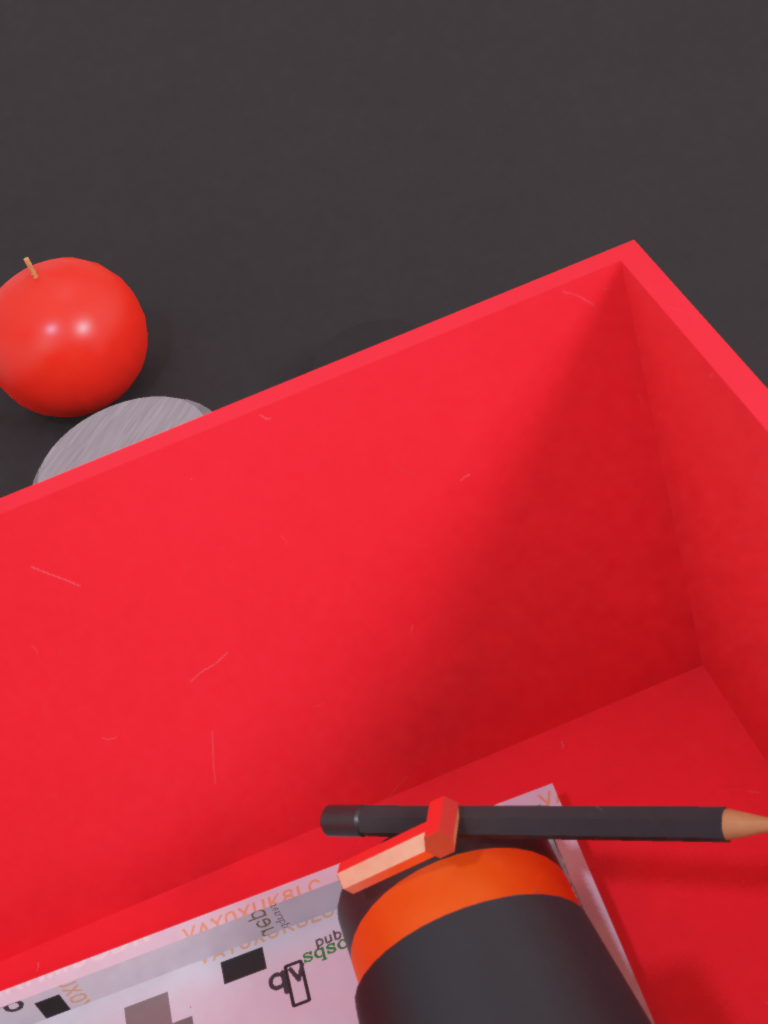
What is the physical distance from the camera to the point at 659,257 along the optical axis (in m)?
0.71

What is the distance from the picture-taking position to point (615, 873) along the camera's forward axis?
472mm

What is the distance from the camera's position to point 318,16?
100.8 cm

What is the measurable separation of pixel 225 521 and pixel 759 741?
186mm

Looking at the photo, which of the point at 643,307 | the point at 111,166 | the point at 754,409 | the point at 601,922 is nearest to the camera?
the point at 754,409

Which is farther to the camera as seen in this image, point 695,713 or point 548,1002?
point 695,713

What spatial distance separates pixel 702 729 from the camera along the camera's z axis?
50.3 cm

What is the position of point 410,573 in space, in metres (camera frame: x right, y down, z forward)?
(0.008, 0.018, 0.460)

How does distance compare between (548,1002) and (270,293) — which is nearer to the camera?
(548,1002)

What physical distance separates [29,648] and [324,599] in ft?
0.28

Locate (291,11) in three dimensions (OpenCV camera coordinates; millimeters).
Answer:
(-62, -333, 1026)

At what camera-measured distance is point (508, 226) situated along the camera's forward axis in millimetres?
761

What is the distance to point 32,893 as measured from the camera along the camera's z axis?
0.50 m

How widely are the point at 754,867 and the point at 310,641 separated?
149mm

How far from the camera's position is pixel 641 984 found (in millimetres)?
443

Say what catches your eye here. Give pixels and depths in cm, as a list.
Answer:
- hex key (404, 848): 39.4 cm

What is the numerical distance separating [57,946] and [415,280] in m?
0.37

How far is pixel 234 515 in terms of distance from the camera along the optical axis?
1.408 ft
